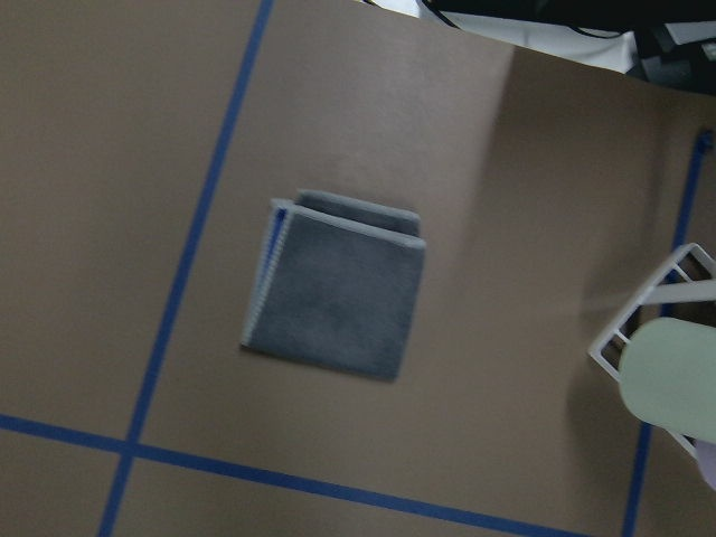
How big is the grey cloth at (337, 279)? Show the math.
True size: about 13.4 cm
Edge pixels: (318, 366), (356, 199)
Apparent size = sqrt((356 - 318)^2 + (366 - 199)^2) = 171 px
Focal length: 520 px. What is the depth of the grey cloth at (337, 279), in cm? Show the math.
Distance from the camera = focal length * true size / apparent size = 520 * 13.4 / 171 = 40.7 cm
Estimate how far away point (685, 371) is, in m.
0.326
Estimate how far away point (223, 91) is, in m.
0.422
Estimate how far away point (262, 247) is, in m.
0.411
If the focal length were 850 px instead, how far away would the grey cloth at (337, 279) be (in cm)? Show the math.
Distance from the camera = focal length * true size / apparent size = 850 * 13.4 / 171 = 66.6 cm
